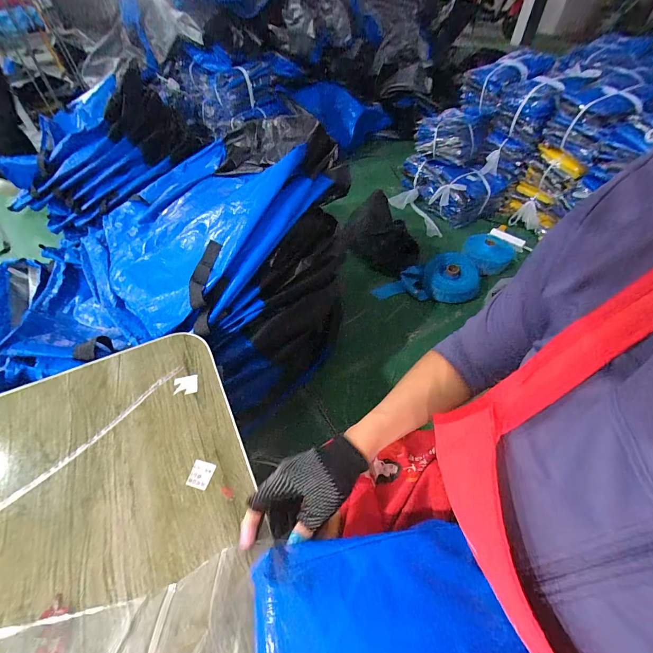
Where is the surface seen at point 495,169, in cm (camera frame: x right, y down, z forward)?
(83.4, -77.9, 158.5)

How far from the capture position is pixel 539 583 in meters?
0.20

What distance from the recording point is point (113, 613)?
31.3cm

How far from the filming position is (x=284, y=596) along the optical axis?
26.9cm

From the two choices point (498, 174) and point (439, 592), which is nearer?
point (439, 592)

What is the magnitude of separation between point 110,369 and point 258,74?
5.249 feet

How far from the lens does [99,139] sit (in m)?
1.18

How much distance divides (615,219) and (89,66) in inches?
95.46

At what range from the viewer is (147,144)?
1.34 m

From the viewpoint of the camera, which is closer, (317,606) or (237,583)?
(317,606)

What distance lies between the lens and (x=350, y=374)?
3.011ft

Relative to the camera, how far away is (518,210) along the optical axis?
1.56 metres

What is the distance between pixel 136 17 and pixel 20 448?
1.86 meters

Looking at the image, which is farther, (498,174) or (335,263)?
(498,174)

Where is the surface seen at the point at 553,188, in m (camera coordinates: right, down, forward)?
(0.987, -0.601, 1.392)

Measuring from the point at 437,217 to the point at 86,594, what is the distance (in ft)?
5.62

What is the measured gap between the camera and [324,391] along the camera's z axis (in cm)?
88.4

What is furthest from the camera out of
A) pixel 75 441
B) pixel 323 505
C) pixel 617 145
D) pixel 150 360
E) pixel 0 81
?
pixel 0 81

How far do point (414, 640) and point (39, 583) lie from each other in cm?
37.4

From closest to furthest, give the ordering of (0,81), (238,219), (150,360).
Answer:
(150,360), (238,219), (0,81)

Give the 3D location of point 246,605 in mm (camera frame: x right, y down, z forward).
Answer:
(-80, 278, 319)

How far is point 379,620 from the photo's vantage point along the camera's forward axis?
260 mm

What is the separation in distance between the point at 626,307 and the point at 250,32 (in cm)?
173.1
